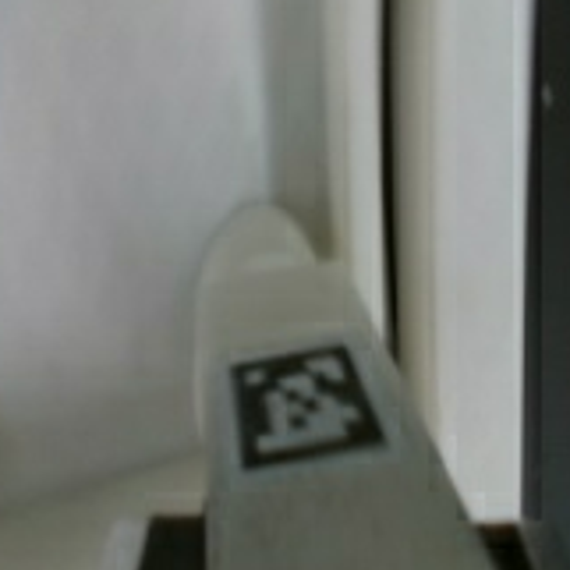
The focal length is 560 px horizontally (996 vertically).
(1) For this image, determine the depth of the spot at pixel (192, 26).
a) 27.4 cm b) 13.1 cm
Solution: b
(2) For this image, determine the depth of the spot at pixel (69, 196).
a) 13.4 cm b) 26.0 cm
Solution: a
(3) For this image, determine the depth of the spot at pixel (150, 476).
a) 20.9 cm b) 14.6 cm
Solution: b
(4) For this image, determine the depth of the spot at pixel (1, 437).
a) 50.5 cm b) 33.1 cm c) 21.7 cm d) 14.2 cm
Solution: d
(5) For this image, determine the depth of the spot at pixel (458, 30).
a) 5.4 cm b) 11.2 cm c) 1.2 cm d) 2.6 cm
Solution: b
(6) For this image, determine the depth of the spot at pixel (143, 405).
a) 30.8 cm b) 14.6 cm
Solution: b
